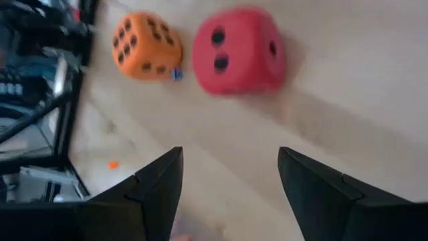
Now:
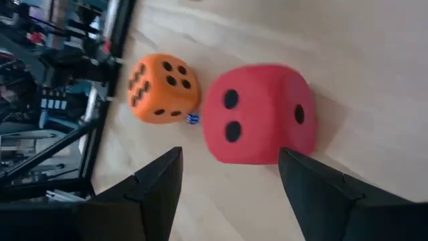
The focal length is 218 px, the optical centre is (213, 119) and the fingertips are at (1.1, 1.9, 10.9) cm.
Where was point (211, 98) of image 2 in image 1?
[200, 39]
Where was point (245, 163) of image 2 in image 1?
[234, 90]
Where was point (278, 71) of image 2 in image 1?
[255, 12]
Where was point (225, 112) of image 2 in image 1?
[214, 48]
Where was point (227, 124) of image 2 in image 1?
[216, 58]
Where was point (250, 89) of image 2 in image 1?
[234, 26]
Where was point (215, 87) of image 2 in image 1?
[204, 28]
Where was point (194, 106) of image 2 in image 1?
[178, 62]
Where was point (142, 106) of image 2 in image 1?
[129, 60]
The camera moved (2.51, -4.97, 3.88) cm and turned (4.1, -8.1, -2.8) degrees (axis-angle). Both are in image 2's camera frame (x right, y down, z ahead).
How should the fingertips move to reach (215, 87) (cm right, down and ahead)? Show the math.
Same point in image 1: (204, 28)
Lens distortion: small
Corrected for the turn = (204, 28) rotated by (-4.1, 8.1, 2.8) degrees = (239, 46)
Disparity in y = 46 − 87 = -41 px
Pixels from centre = 46 − 119 = -73 px
Depth = (focal length × move down − pixels from centre × move ahead) ÷ disparity = (218 × (-4.97) − (-73) × 3.88) ÷ (-41) = (-1083.46 − (-283.24)) ÷ (-41) = -800.22 ÷ (-41) = 19.5 cm
Right of the camera = (x − centre x) × depth ÷ focal length = (215 − 213) × 19.5 ÷ 218 = 0.2 cm
Down from the camera = (y − centre y) × depth ÷ focal length = (87 − 119) × 19.5 ÷ 218 = -2.9 cm
From the fingertips = (right, down, depth) − fingertips = (0.2, -2.9, 19.5) − (1.1, 1.9, 10.9) = (-0.9, -4.8, 8.6) cm
Between the fingers? no
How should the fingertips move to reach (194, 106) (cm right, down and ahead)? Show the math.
Same point in image 1: (178, 62)
Lens distortion: small
Corrected for the turn = (178, 62) rotated by (-4.1, 8.1, 2.8) degrees = (212, 78)
Disparity in y = 78 − 106 = -28 px
Pixels from centre = 78 − 119 = -41 px
Depth = (focal length × move down − pixels from centre × move ahead) ÷ disparity = (218 × (-4.97) − (-41) × 3.88) ÷ (-28) = (-1083.46 − (-159.08)) ÷ (-28) = -924.38 ÷ (-28) = 33.0 cm
Right of the camera = (x − centre x) × depth ÷ focal length = (194 − 213) × 33.0 ÷ 218 = -2.9 cm
Down from the camera = (y − centre y) × depth ÷ focal length = (106 − 119) × 33.0 ÷ 218 = -2.0 cm
From the fingertips = (right, down, depth) − fingertips = (-2.9, -2.0, 33.0) − (1.1, 1.9, 10.9) = (-4.0, -3.9, 22.1) cm
Between the fingers? no
